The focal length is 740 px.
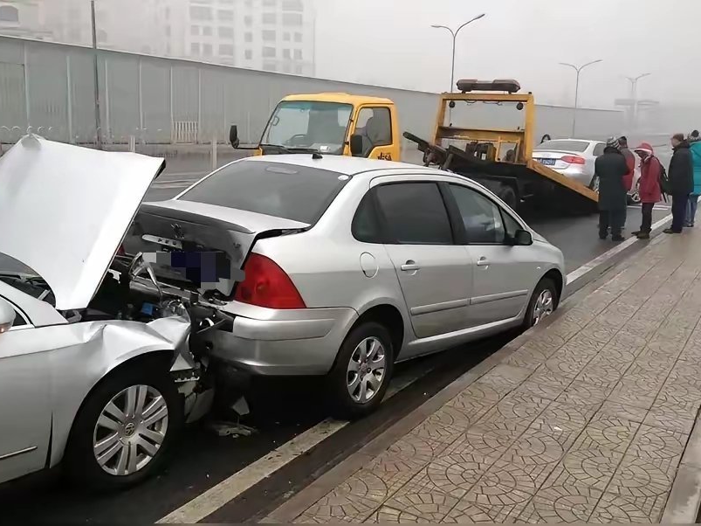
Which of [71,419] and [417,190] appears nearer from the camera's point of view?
[71,419]

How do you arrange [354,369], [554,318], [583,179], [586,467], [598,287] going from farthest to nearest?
[583,179], [598,287], [554,318], [354,369], [586,467]

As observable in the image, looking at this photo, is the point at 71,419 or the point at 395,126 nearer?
the point at 71,419

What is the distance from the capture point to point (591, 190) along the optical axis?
1570 centimetres

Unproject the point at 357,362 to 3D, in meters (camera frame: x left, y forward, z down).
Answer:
(-0.04, 4.57, 0.61)

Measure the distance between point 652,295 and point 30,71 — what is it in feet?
98.0

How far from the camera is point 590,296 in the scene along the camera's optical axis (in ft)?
25.4

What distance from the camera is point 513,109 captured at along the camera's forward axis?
1379cm

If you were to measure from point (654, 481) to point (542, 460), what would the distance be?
0.54 metres

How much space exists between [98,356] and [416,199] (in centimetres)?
265

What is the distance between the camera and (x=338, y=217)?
458 cm

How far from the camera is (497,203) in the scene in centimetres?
606

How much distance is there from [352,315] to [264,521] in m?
1.50

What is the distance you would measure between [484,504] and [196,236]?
2.17m

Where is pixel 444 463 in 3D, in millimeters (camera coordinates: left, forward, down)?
(-482, 3778, 1024)

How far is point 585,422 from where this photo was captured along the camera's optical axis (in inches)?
175

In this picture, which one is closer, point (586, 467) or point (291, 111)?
point (586, 467)

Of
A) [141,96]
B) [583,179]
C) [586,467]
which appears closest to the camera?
[586,467]

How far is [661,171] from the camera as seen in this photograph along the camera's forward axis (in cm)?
1286

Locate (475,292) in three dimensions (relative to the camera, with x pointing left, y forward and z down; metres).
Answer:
(-0.94, 5.56, 0.22)

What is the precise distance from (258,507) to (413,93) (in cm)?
5006

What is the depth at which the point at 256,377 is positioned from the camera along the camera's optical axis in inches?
200

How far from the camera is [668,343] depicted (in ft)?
20.3
